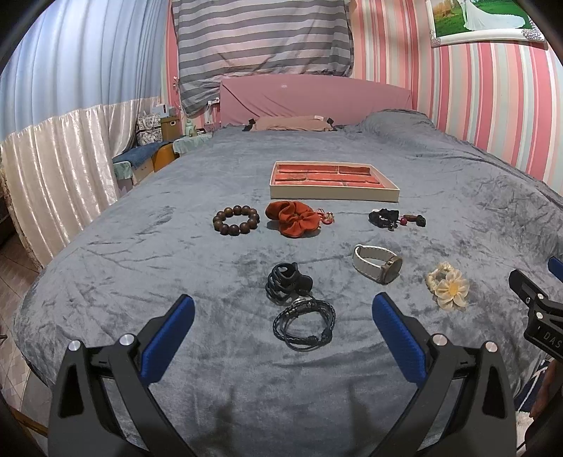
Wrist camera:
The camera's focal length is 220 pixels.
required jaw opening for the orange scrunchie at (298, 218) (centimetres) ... 6.3
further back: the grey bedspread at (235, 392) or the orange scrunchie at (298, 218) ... orange scrunchie
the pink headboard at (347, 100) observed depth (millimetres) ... 1780
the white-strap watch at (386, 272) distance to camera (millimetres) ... 273
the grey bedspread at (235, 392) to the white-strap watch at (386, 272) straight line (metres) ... 0.240
